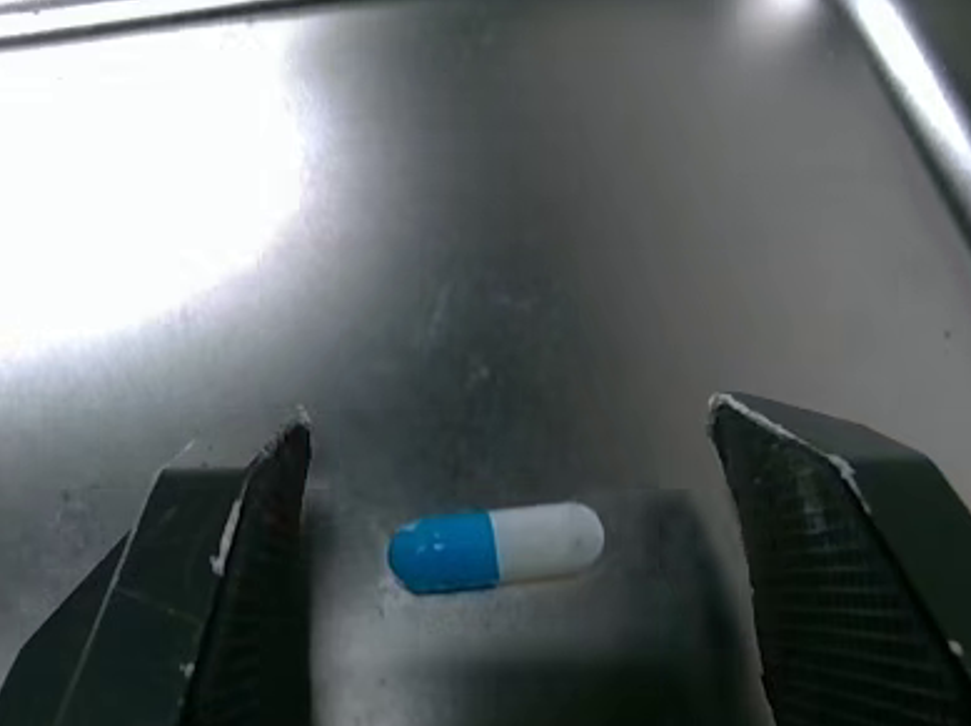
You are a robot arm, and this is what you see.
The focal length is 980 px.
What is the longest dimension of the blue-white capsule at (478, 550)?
0.023 meters
